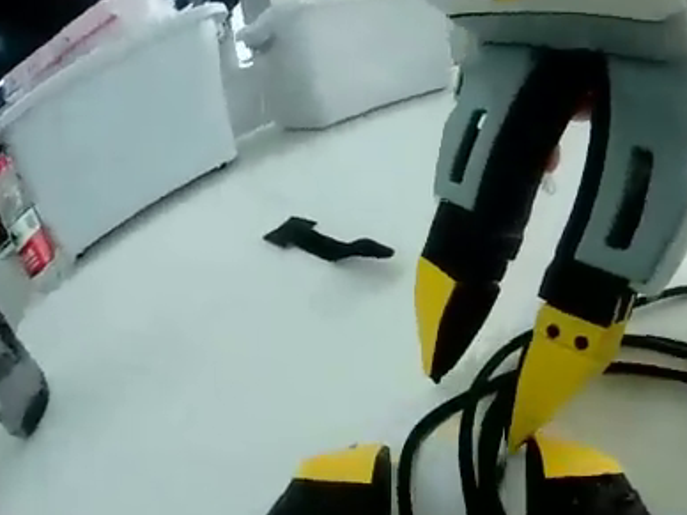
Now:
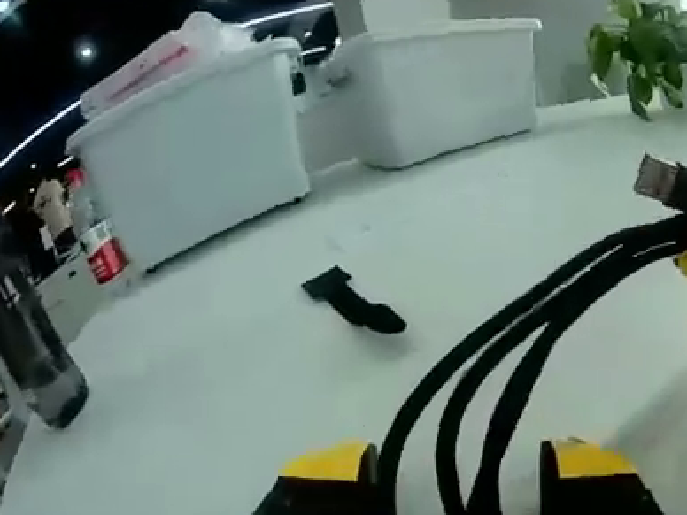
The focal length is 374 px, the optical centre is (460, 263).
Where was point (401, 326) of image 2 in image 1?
[388, 253]
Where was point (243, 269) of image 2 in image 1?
[188, 235]
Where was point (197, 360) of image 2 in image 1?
[170, 324]
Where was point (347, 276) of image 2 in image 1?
[311, 223]
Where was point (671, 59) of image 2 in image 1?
hidden
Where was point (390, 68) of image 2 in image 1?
[316, 30]
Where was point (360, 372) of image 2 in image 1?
[356, 298]
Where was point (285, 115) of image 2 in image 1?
[214, 81]
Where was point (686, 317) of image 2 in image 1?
hidden
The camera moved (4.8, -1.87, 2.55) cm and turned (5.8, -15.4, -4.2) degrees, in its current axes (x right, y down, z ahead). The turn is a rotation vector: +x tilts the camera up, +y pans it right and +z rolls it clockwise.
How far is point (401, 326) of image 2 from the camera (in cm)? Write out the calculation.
Match in image 1: (388, 253)
Lens distortion: small
Corrected for the turn = (388, 253) rotated by (-5.8, 15.4, 4.2) degrees = (489, 289)
Shift in x = 489 - 401 = 88 px
Pixels from centre = 489 - 460 = 29 px
Depth = (focal length × move right - pixels from centre × move ahead) / shift = (374 × 4.8 - 29 × 2.55) / 88 = (1795.2 - 73.95) / 88 = 1721.25 / 88 = 19.6 cm
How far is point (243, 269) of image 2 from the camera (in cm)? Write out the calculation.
Match in image 1: (188, 235)
Lens distortion: too large to triangulate
Depth by eye ≈ 36.9 cm
